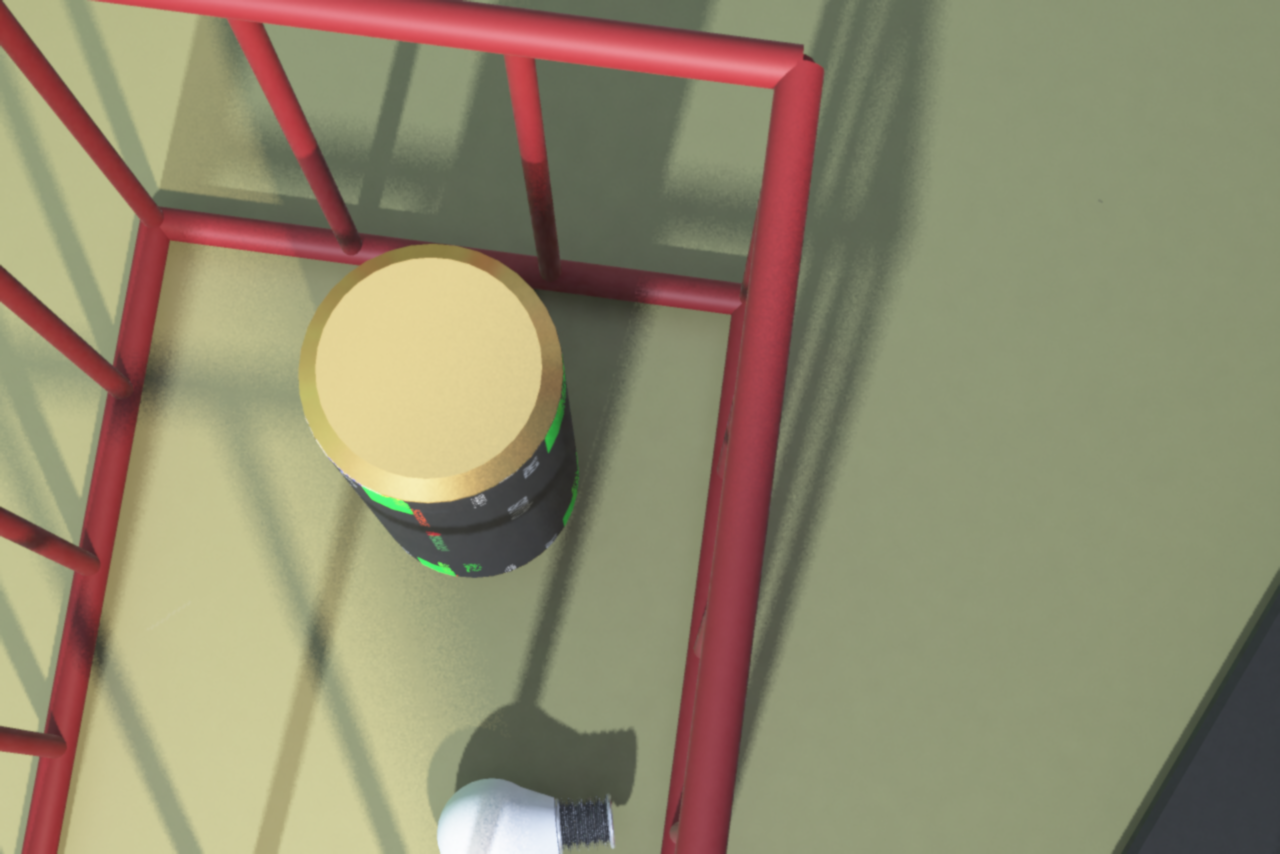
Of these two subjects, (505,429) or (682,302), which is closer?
(505,429)

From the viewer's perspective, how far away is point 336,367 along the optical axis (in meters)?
0.42

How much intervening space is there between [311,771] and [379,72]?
18.7cm

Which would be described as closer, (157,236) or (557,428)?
(557,428)

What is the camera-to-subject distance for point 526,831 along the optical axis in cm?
51.1

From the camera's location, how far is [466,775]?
21.12 inches

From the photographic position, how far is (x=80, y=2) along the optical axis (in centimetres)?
57.5

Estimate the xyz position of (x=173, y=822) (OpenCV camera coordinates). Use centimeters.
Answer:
(-11.8, 10.0, 53.4)

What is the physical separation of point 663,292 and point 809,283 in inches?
1.59

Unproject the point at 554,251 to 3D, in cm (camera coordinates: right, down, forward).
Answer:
(-2.1, -4.4, 52.6)

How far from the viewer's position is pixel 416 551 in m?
0.51

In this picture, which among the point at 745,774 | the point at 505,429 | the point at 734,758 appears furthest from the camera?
the point at 745,774

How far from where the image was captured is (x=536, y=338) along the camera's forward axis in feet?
1.38

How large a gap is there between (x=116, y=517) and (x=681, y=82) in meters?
0.19

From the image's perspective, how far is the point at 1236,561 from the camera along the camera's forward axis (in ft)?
1.80

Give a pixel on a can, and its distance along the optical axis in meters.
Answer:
[445,406], 0.418 meters

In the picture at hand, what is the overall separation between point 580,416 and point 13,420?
14.9 cm

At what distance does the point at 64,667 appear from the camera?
0.53 meters
